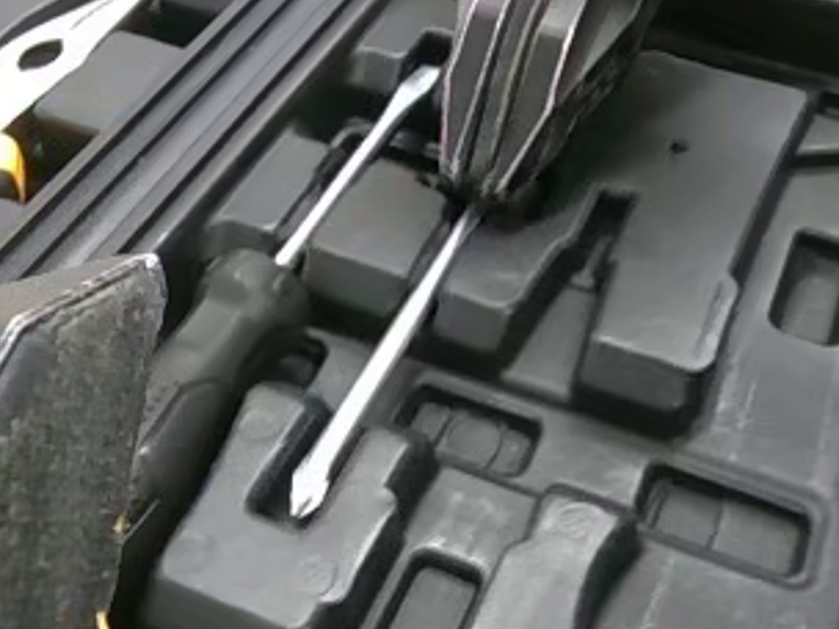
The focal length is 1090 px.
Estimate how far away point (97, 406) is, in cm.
8.4
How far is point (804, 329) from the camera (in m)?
0.21
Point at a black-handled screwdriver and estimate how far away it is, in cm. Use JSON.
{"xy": [249, 315], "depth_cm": 18.5}
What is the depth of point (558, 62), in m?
0.20
